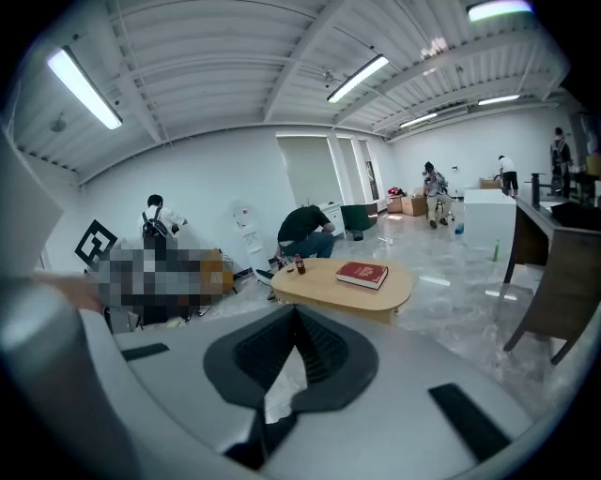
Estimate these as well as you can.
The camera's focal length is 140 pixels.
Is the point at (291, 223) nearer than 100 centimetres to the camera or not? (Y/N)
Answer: N
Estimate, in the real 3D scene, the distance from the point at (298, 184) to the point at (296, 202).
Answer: 435 millimetres
